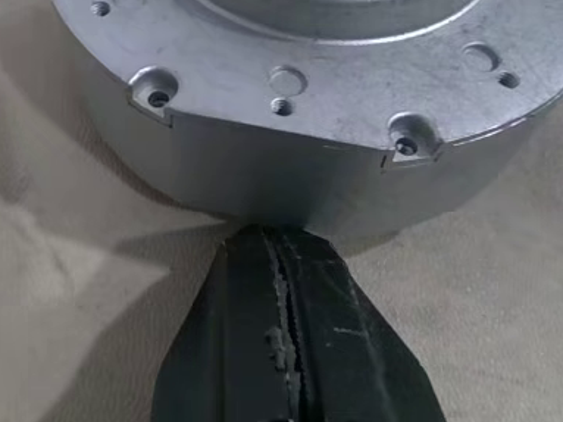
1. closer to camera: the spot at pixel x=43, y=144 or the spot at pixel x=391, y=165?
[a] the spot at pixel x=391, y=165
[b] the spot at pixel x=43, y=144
[a]
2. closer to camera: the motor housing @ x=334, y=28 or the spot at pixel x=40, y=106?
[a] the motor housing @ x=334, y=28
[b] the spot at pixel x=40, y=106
[a]
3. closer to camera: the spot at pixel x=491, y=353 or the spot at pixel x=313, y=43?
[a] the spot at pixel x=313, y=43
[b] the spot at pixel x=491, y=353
[a]
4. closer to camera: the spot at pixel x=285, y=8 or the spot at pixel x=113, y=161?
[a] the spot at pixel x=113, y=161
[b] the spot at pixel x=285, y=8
[b]
